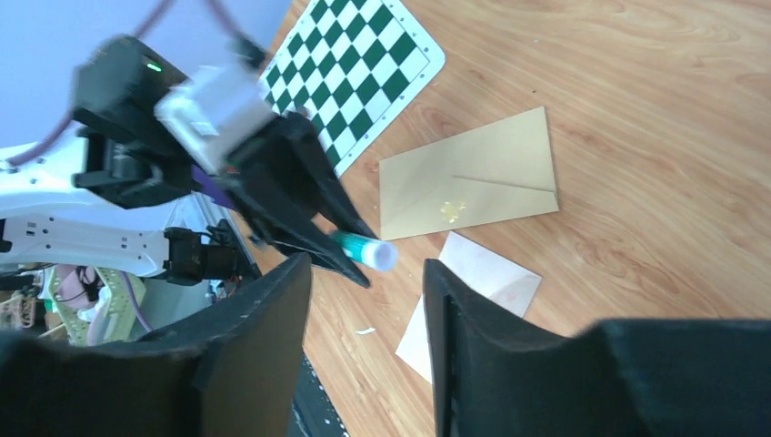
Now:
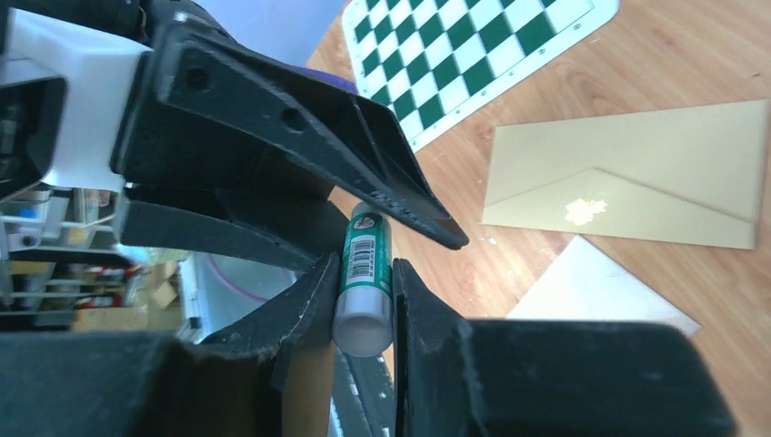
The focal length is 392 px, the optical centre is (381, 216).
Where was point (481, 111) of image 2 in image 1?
[367, 151]
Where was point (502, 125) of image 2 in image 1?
[384, 158]
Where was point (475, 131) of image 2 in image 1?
[365, 168]
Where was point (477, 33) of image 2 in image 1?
[355, 91]
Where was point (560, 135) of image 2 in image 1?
[425, 157]
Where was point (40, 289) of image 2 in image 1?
out of view
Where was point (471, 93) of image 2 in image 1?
[357, 138]
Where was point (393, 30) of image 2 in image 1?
[291, 100]
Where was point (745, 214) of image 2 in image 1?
[549, 186]
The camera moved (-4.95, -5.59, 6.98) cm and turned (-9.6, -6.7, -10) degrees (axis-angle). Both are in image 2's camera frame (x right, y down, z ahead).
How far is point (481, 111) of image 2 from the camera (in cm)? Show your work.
Same point in image 1: (367, 151)
Lens distortion: small
With the camera's turn undone = (367, 151) rotated by (9.6, 6.7, 10) degrees = (431, 83)
Disparity in x = 431 - 481 = -50 px
Pixels from centre = 431 - 381 = 50 px
Depth = (focal length * move right - pixels from centre * move ahead) / disparity = (392 * (-4.95) - 50 * 6.98) / (-50) = (-1940.4 - 349) / (-50) = -2289.4 / (-50) = 45.8 cm
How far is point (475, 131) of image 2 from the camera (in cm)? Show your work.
Same point in image 1: (365, 168)
Lens distortion: small
With the camera's turn undone = (365, 168) rotated by (9.6, 6.7, 10) degrees = (426, 101)
Disparity in x = 426 - 475 = -49 px
Pixels from centre = 426 - 381 = 45 px
Depth = (focal length * move right - pixels from centre * move ahead) / disparity = (392 * (-4.95) - 45 * 6.98) / (-49) = (-1940.4 - 314.1) / (-49) = -2254.5 / (-49) = 46.0 cm
